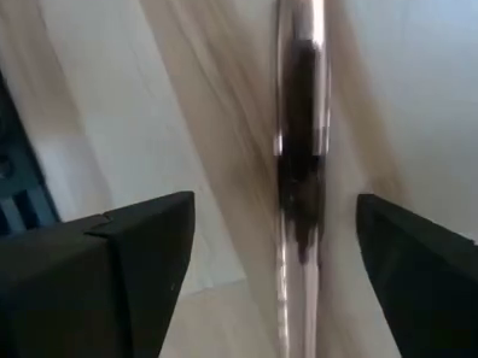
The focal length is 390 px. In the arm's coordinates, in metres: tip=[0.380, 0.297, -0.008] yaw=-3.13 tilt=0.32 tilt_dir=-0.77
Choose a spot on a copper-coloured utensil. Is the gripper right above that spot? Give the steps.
Copper-coloured utensil: pixel (298, 105)
Spot straight below the gripper: (277, 209)
Gap right in the image ≈ 0.005 m
Gap up in the image ≈ 0.029 m
Image right, in the arm's axes = (cos(yaw), sin(yaw)) = (cos(-3.13), sin(-3.13)) = (-1.000, -0.012)
Image up, in the arm's axes = (-sin(yaw), cos(yaw)) = (0.012, -1.000)
Move = gap right * image right + gap up * image up = 0.005 * (-1.000, -0.012) + 0.029 * (0.012, -1.000) = (-0.005, -0.029) m
New position = tip + move = (0.380, 0.297) + (-0.005, -0.029) = (0.375, 0.268) m
Length of the move = sqrt((-0.005)^2 + (-0.029)^2) = 0.029 m
Lined up (within 0.02 m)? 0.029 >= 0.02, so no
